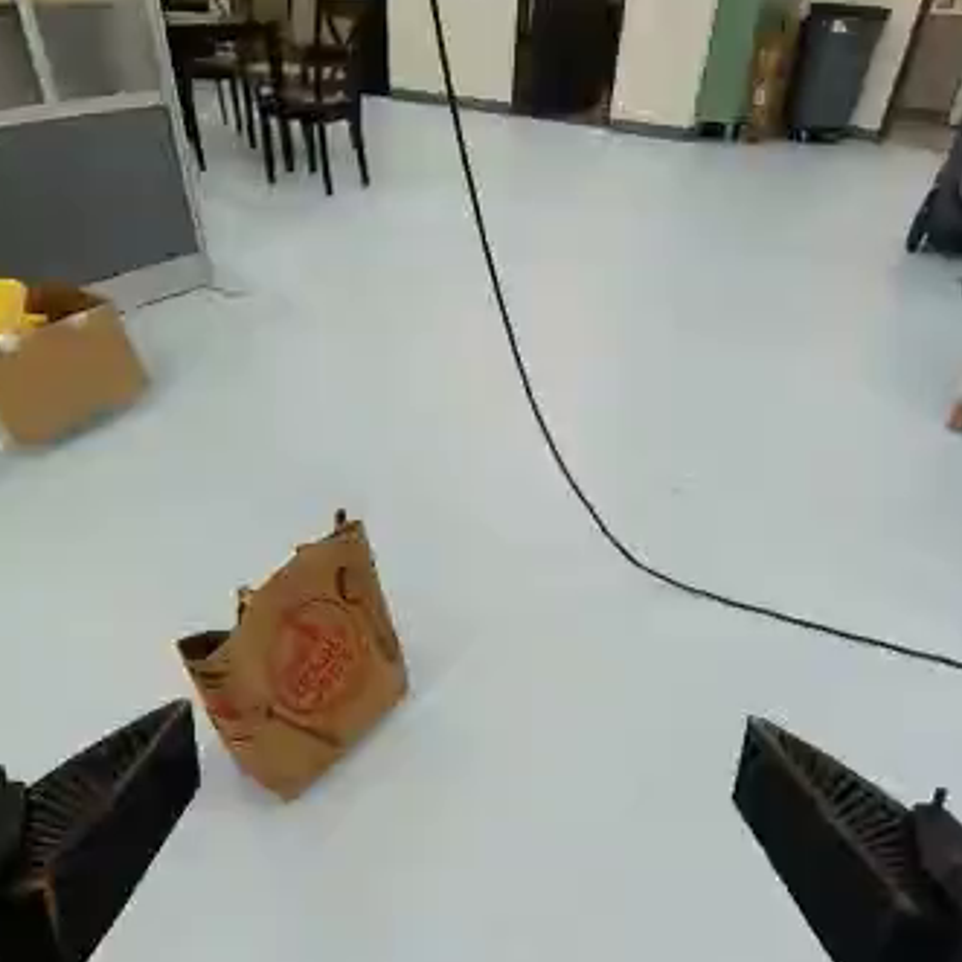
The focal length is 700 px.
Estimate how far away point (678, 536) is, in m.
1.752
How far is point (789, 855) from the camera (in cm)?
15.7
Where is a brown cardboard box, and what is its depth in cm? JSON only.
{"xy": [27, 396], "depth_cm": 194.6}
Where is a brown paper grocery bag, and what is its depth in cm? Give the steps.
Location: (306, 672)
Opposite edges: (221, 732), (385, 602)
Apparent span = sqrt((385 - 221)^2 + (732 - 602)^2) = 209 px
Real span ≈ 35.2 cm
Depth = focal length * real span / apparent span = 700 * 35.2 / 209 = 117.9 cm
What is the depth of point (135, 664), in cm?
140.6
